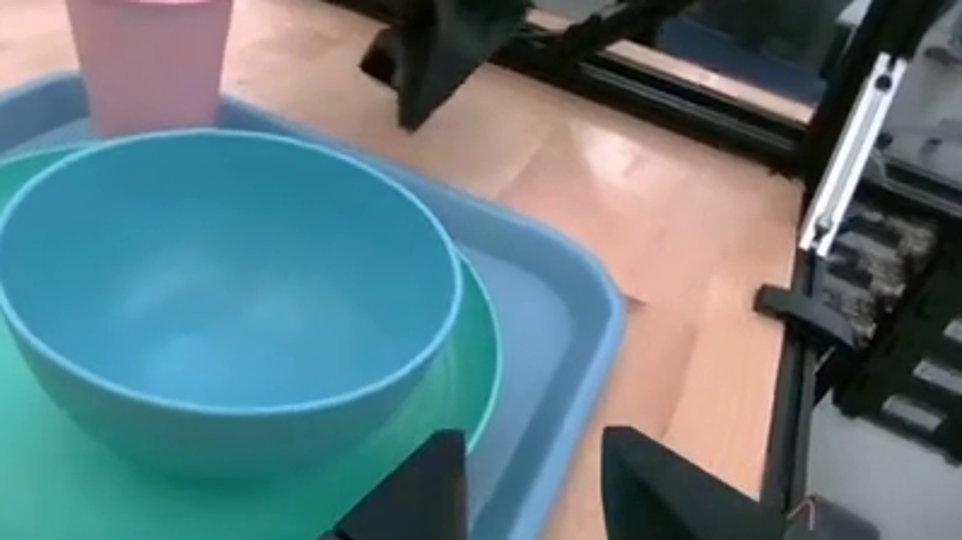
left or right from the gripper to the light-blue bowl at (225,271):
left
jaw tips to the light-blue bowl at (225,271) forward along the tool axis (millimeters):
222
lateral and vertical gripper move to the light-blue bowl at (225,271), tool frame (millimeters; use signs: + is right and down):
[-109, 40]
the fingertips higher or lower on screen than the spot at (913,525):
higher
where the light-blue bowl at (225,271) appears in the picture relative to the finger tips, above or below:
above
